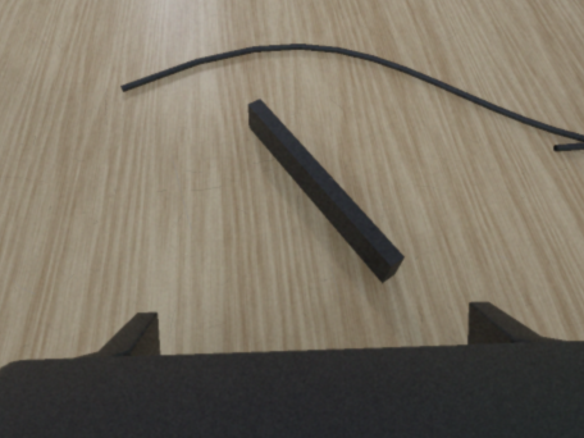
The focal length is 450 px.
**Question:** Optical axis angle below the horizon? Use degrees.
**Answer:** 59 deg

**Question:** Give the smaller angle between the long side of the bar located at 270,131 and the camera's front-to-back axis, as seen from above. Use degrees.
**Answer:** 39 deg

